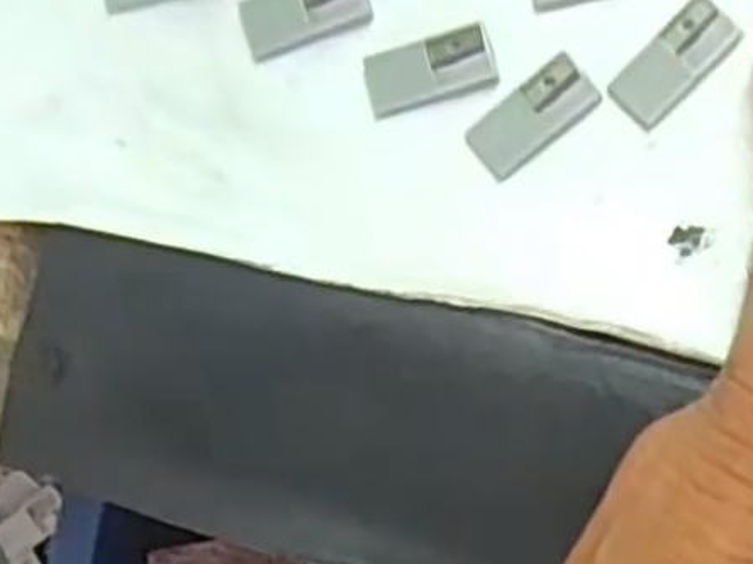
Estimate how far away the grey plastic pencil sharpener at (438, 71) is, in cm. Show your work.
Edge pixels: (366, 90), (491, 51)
True span ≈ 2.8 cm
Apparent span = √((491 - 366)² + (90 - 51)²) = 131 px
Focal length ≈ 1250 px
Depth = focal length × true span / apparent span = 1250 × 2.8 / 131 = 26.7 cm
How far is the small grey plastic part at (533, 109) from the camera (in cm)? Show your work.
Edge pixels: (480, 161), (584, 74)
True span ≈ 2.9 cm
Apparent span = √((584 - 480)² + (161 - 74)²) = 136 px
Depth = focal length × true span / apparent span = 1250 × 2.9 / 136 = 26.7 cm
